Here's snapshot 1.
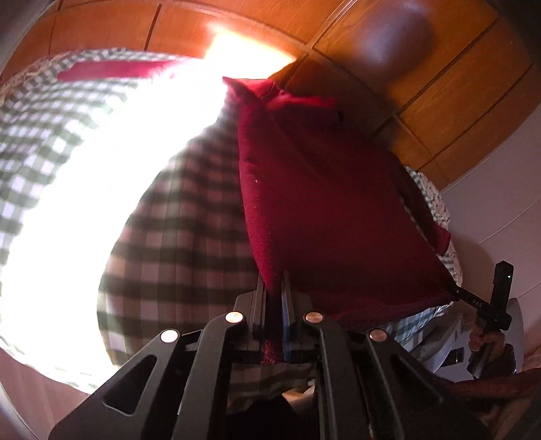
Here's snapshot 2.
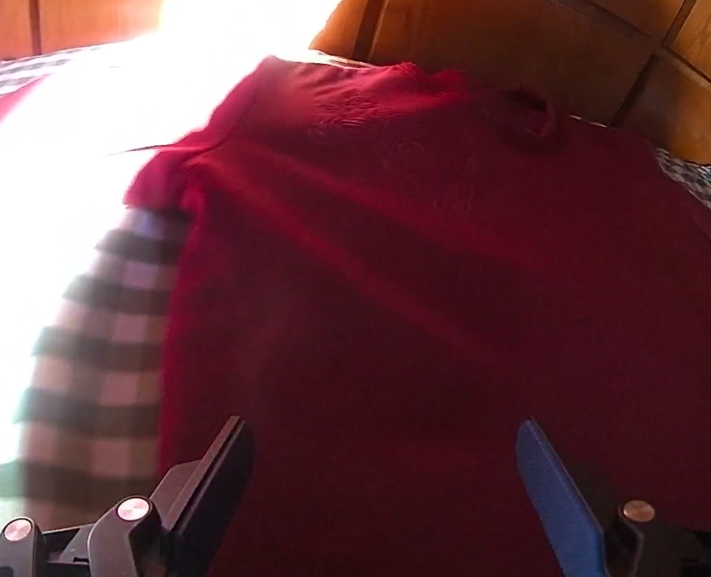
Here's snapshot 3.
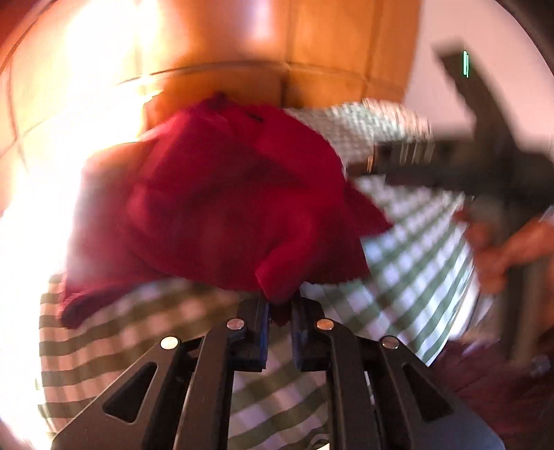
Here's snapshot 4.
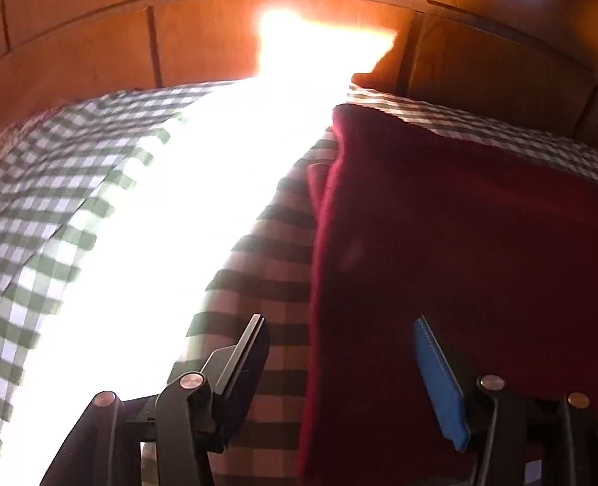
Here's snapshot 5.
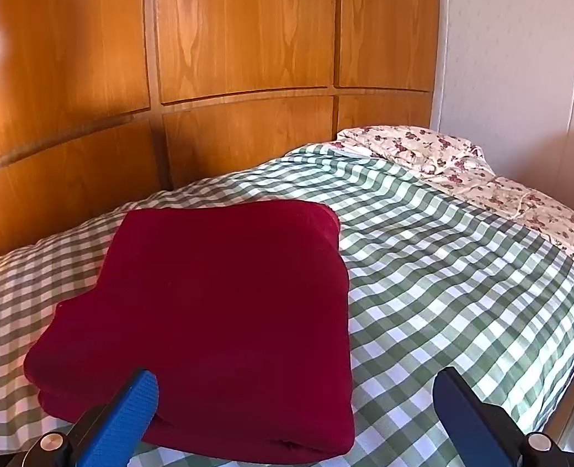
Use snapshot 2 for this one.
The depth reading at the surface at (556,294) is 238 millimetres.
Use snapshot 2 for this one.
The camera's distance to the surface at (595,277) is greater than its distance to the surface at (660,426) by 59 millimetres.
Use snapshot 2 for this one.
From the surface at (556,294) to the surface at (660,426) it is 100 millimetres.
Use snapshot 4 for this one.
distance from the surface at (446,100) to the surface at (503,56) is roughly 133 millimetres
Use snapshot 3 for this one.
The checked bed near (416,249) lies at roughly 248 millimetres from the camera.
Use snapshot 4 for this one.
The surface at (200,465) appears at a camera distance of 51 millimetres.
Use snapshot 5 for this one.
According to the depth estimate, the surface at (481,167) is 737 millimetres from the camera.
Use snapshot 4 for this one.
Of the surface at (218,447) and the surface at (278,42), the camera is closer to the surface at (218,447).
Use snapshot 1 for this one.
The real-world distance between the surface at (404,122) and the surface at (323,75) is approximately 315 millimetres.
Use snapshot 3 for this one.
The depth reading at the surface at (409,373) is 50 millimetres.
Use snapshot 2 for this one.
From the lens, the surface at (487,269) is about 239 millimetres away.
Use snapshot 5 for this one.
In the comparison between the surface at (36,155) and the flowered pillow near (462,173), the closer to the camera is the surface at (36,155).
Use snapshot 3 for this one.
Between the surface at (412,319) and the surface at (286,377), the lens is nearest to the surface at (286,377).
